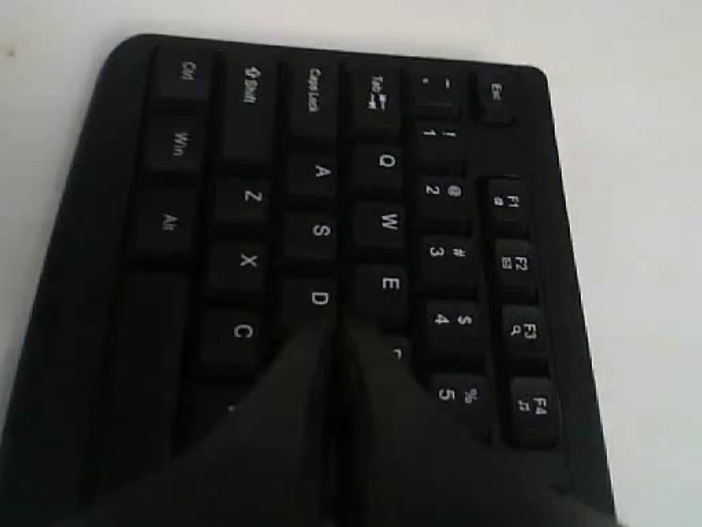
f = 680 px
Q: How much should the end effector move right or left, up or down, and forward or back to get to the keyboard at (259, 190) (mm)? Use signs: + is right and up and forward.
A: (-19, 13, 77)
